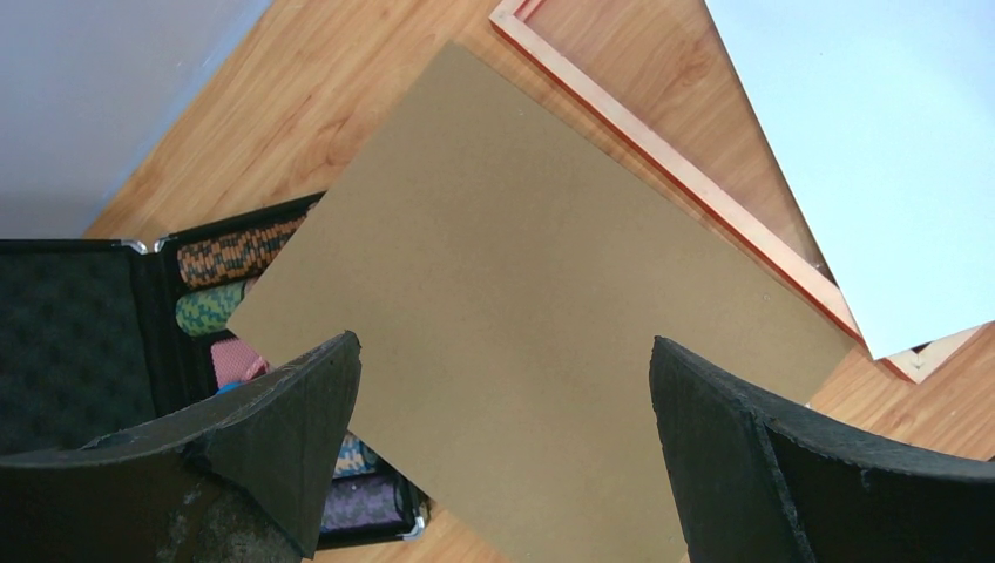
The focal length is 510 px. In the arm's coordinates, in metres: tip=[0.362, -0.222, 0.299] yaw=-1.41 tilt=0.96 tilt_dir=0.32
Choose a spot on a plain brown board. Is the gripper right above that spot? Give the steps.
Plain brown board: pixel (506, 264)
Where the gripper would land: (572, 327)
Gap right in the picture ~ -0.053 m
Gap up in the picture ~ 0.049 m
Picture right, in the arm's axes = (cos(yaw), sin(yaw)) = (cos(-1.41), sin(-1.41)) = (0.160, -0.987)
Picture up, in the arm's axes = (-sin(yaw), cos(yaw)) = (0.987, 0.160)
Move = gap right * picture right + gap up * picture up = -0.053 * (0.160, -0.987) + 0.049 * (0.987, 0.160) = (0.040, 0.060) m
Goal = tip + move = (0.362, -0.222) + (0.040, 0.060) = (0.402, -0.162) m
Length of the move = sqrt(0.040**2 + 0.060**2) = 0.072 m
Lined up (within 0.02 m)? 0.072 >= 0.02, so no
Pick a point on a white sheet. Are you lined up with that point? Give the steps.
White sheet: pixel (865, 73)
Where the gripper would land: (572, 327)
Gap right in the picture ~ 0.224 m
Gap up in the picture ~ 0.201 m
Picture right, in the arm's axes = (cos(yaw), sin(yaw)) = (cos(-1.41), sin(-1.41)) = (0.160, -0.987)
Picture up, in the arm's axes = (-sin(yaw), cos(yaw)) = (0.987, 0.160)
Move = gap right * picture right + gap up * picture up = 0.224 * (0.160, -0.987) + 0.201 * (0.987, 0.160) = (0.234, -0.189) m
Goal = tip + move = (0.362, -0.222) + (0.234, -0.189) = (0.596, -0.411) m
Length of the move = sqrt(0.234**2 + (-0.189)**2) = 0.301 m
Lined up (within 0.02 m)? 0.301 >= 0.02, so no
